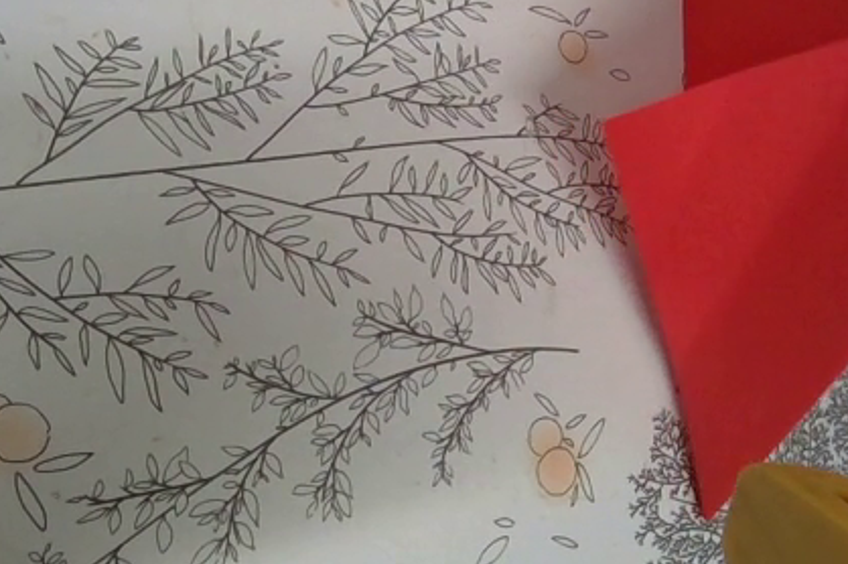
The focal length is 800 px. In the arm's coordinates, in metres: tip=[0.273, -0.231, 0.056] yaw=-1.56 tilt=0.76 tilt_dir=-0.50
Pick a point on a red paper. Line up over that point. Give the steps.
Red paper: at (802, 189)
Going straight down, the gripper lands at: (219, 469)
Offset right in the picture ≈ 0.099 m
Offset up in the picture ≈ 0.048 m
Picture right, in the arm's axes = (cos(yaw), sin(yaw)) = (cos(-1.56), sin(-1.56)) = (0.011, -1.000)
Picture up, in the arm's axes = (-sin(yaw), cos(yaw)) = (1.000, 0.011)
Move = offset right × picture right + offset up × picture up = 0.099 × (0.011, -1.000) + 0.048 × (1.000, 0.011) = (0.049, -0.098) m
New position = tip + move = (0.273, -0.231) + (0.049, -0.098) = (0.322, -0.329) m
Length of the move = √(0.049² + (-0.098)²) = 0.110 m
Lined up to begin with (within 0.02 m)? 0.110 ≥ 0.02, so no
